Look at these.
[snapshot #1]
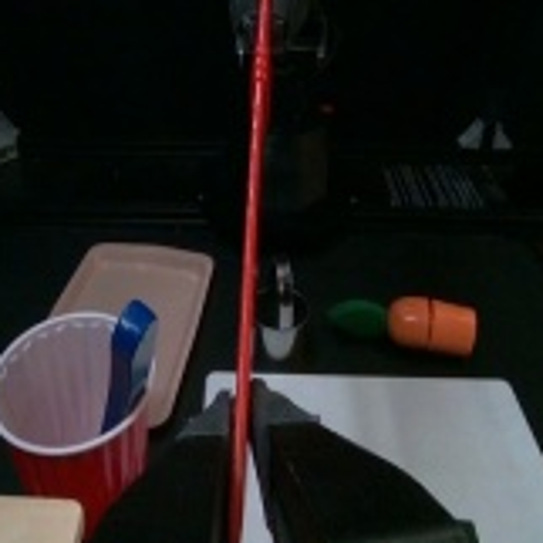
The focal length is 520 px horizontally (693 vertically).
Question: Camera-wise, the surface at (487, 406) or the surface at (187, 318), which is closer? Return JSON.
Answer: {"result": "surface at (487, 406)"}

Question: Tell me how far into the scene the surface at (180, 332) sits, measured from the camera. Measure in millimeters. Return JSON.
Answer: {"result_mm": 512}

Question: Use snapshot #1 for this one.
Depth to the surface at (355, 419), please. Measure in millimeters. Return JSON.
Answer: {"result_mm": 426}

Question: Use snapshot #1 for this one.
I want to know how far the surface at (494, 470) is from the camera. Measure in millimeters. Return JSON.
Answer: {"result_mm": 388}

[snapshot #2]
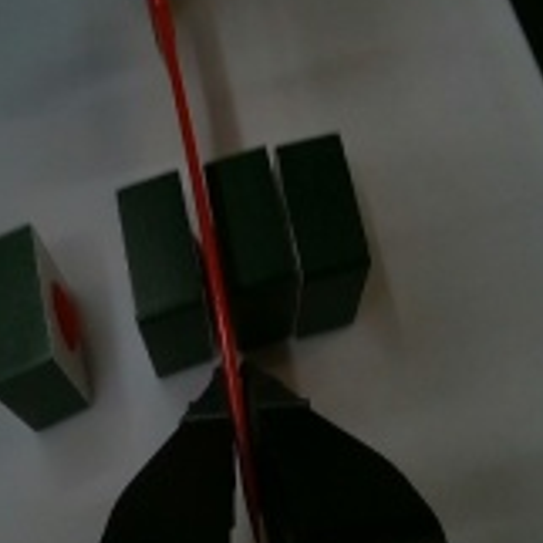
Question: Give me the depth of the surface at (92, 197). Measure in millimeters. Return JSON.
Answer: {"result_mm": 189}

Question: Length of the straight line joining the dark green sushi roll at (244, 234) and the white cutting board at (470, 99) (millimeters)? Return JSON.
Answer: {"result_mm": 106}

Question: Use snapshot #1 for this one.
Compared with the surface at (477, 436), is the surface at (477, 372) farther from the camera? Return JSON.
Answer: {"result": true}

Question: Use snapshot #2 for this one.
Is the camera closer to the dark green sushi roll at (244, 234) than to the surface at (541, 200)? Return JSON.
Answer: {"result": true}

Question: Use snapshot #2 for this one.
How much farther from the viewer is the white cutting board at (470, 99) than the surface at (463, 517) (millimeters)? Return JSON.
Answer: {"result_mm": 51}

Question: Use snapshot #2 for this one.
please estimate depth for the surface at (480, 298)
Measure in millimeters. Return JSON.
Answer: {"result_mm": 171}

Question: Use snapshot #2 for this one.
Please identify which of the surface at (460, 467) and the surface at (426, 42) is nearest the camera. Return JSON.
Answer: {"result": "surface at (460, 467)"}

